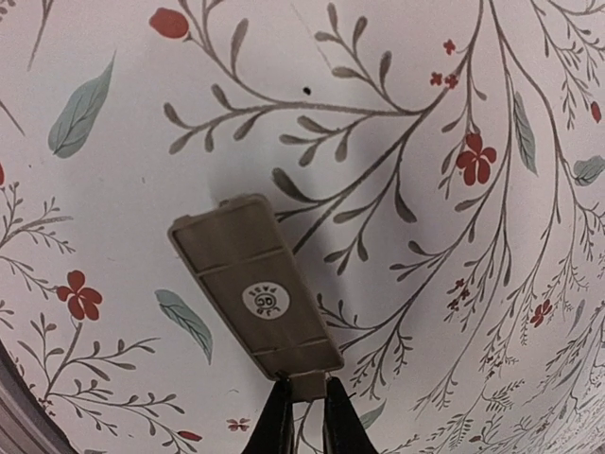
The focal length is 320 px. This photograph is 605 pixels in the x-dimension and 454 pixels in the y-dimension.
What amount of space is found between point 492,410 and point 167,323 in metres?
0.176

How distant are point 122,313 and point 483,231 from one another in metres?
0.121

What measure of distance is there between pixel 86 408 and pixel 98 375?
0.098ft

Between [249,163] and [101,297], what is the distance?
0.211 feet

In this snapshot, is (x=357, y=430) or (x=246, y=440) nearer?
(x=357, y=430)

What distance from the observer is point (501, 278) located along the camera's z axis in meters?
0.104

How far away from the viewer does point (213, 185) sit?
0.261ft

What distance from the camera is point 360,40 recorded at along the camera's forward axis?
0.231 feet

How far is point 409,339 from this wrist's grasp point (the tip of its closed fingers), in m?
0.041

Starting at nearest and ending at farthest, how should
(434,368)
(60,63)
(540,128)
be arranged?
1. (60,63)
2. (540,128)
3. (434,368)

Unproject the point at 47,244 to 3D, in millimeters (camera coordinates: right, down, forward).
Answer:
(-80, 6, 78)

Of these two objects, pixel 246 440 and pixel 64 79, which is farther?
pixel 246 440

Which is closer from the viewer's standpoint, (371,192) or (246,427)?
(371,192)

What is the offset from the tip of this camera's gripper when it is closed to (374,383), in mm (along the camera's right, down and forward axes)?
(27, 10, 21)

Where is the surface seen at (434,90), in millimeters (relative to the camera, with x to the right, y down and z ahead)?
(35, -36, 77)

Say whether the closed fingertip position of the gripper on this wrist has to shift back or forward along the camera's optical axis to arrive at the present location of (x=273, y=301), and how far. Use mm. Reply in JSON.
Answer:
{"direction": "back", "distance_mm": 19}

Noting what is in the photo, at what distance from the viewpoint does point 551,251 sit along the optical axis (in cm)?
10.4

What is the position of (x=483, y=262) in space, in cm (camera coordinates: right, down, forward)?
(6.2, 1.3, 10.0)

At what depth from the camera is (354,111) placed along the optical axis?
7.7cm

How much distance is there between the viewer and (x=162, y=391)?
0.342 ft

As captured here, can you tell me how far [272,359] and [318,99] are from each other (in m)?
0.071

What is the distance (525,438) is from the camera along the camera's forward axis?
17.6cm

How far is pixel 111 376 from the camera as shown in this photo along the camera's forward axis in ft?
0.327

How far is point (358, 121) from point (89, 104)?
0.231 ft

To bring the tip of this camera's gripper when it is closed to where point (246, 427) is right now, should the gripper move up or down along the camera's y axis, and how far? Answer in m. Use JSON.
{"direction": "down", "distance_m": 0.033}

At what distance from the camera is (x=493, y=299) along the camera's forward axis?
10.7cm

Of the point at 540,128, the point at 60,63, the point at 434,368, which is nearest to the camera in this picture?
the point at 60,63
